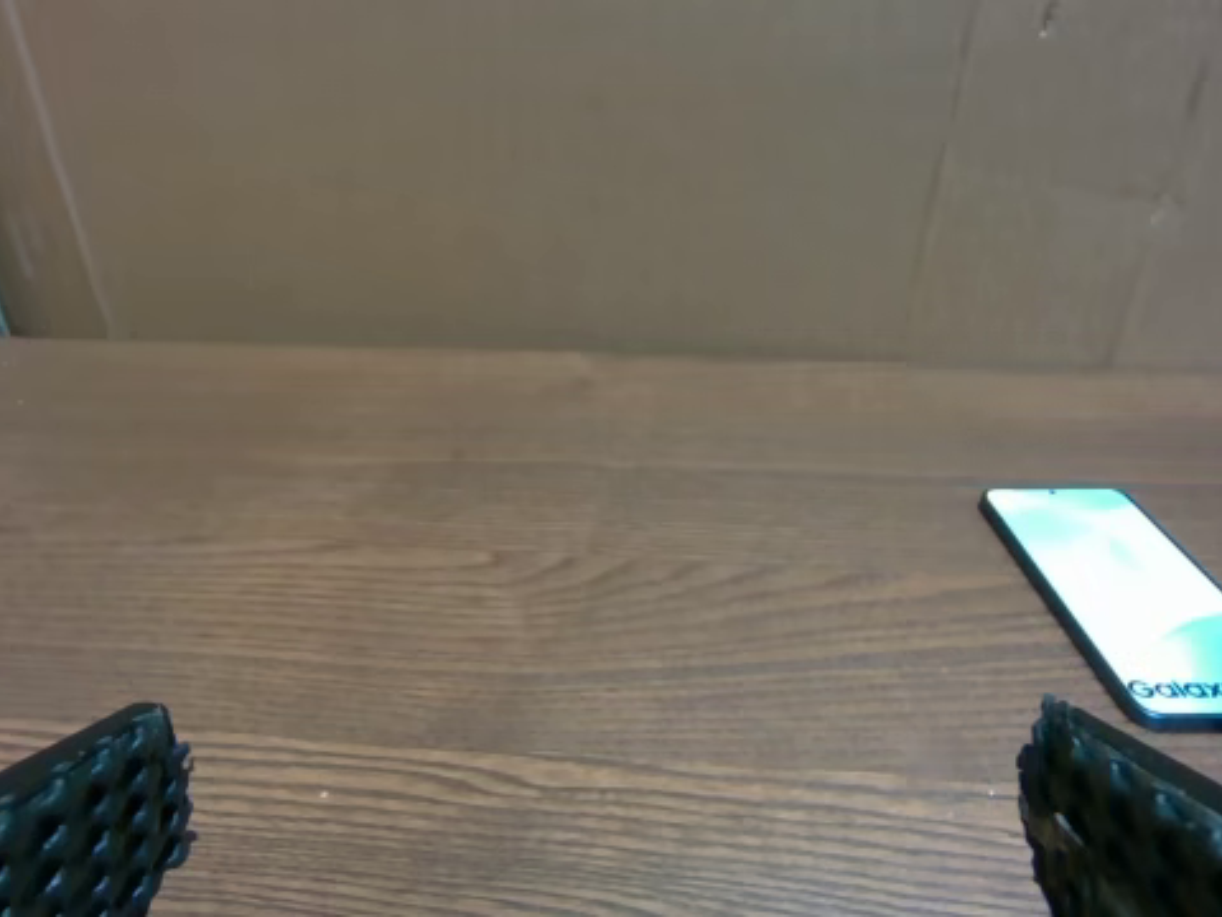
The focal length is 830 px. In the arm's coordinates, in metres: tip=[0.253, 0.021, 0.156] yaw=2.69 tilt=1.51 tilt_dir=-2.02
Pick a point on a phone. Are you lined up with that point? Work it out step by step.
Phone: at (1195, 671)
Going straight down, the gripper lands: below the picture
Gap right in the picture ~ 0.241 m
Gap up in the picture ~ 0.174 m
Picture right, in the arm's axes = (cos(yaw), sin(yaw)) = (cos(2.69), sin(2.69)) = (-0.900, 0.436)
Picture up, in the arm's axes = (-sin(yaw), cos(yaw)) = (-0.436, -0.900)
Move = gap right * picture right + gap up * picture up = 0.241 * (-0.900, 0.436) + 0.174 * (-0.436, -0.900) = (-0.293, -0.052) m
Goal = tip + move = (0.253, 0.021) + (-0.293, -0.052) = (-0.040, -0.031) m
Length of the move = sqrt((-0.293)**2 + (-0.052)**2) = 0.298 m
Lined up (within 0.02 m)? 0.298 >= 0.02, so no
